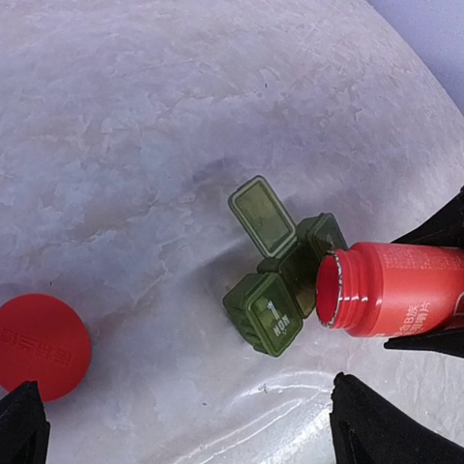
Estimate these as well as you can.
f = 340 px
Q: If you stood in front of the camera looking at it, would the bottle at pixel 377,289 be on your right? Return JSON.
A: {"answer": "no"}
Q: Seen from the camera, in which direction would pushing the cap at pixel 38,340 sideways first bring it nearer to the bottle at pixel 377,289: right or left? Return JSON.
A: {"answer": "right"}
